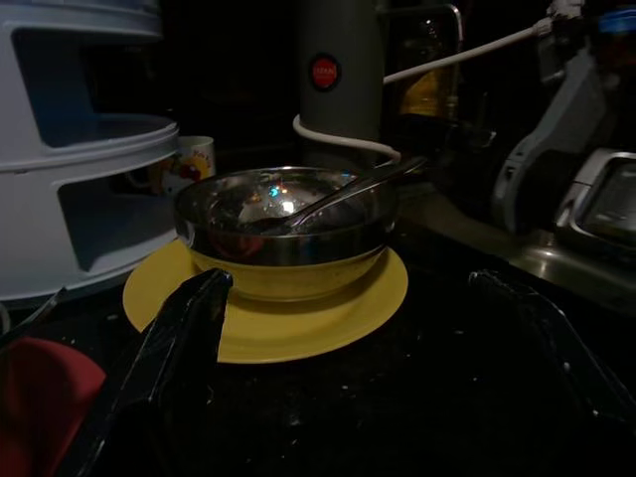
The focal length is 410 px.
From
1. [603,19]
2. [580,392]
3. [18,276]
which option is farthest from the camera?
[18,276]

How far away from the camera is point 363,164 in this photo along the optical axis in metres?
0.557

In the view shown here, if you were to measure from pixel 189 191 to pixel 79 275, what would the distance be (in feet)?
0.350

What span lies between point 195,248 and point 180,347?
0.664ft

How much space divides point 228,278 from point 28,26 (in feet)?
0.859

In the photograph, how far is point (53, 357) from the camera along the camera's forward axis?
0.777 feet

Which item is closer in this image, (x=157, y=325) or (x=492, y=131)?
(x=157, y=325)

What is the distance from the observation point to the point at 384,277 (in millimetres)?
313

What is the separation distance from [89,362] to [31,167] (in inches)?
5.54

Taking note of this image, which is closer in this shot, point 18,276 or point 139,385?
point 139,385

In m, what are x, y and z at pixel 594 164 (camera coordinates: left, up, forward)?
(-0.146, 0.037, 0.216)

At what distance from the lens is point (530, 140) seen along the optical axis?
240mm

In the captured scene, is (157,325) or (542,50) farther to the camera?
(542,50)

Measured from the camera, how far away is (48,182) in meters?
0.283

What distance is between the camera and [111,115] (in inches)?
17.96

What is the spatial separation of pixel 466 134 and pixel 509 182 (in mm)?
51

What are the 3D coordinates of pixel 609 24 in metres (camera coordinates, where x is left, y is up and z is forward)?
(-0.161, 0.116, 0.227)

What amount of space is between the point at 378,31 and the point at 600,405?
52.1cm

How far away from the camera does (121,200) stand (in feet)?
1.577

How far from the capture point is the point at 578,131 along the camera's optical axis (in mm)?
246

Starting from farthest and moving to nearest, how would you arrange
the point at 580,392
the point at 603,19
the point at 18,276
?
the point at 18,276
the point at 603,19
the point at 580,392

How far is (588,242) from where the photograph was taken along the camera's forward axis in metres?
0.212

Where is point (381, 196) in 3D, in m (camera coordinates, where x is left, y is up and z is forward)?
(-0.045, 0.029, 0.311)
